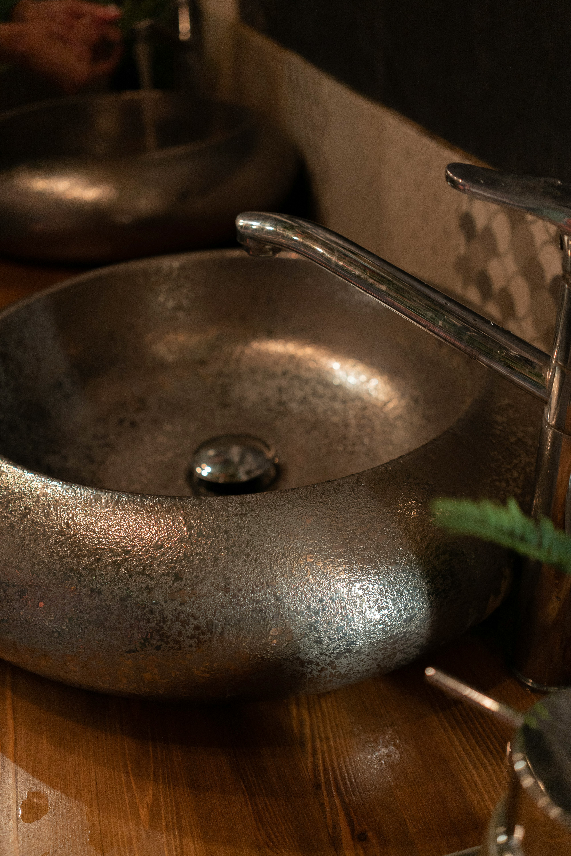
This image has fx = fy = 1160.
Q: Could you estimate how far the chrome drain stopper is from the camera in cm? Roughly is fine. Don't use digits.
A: eighty-three centimetres
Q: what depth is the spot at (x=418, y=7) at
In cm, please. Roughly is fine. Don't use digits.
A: ninety-four centimetres
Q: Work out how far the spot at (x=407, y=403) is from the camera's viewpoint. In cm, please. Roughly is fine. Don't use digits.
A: eighty-eight centimetres
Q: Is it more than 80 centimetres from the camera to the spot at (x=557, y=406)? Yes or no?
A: no
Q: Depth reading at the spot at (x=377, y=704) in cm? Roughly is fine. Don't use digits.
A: seventy-one centimetres
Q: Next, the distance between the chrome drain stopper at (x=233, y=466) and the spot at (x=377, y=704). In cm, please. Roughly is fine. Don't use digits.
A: twenty-one centimetres
